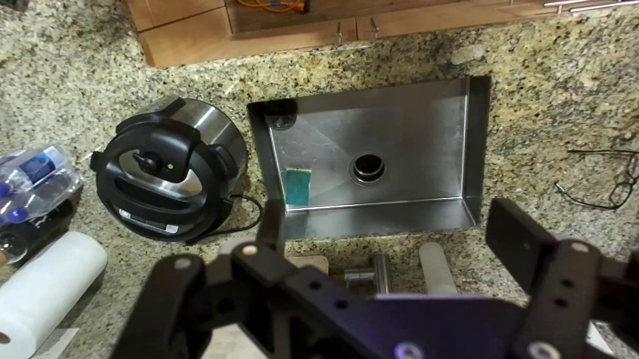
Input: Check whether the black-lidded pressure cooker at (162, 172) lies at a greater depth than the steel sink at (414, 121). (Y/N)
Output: N
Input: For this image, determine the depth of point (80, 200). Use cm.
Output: It's 97.1 cm away.
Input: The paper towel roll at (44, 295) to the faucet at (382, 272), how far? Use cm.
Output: Roughly 78.7 cm in a straight line.
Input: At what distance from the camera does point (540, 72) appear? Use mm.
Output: 754 mm or so.
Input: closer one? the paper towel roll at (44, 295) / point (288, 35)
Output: That would be the paper towel roll at (44, 295).
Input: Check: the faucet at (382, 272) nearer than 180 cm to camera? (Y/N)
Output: Y
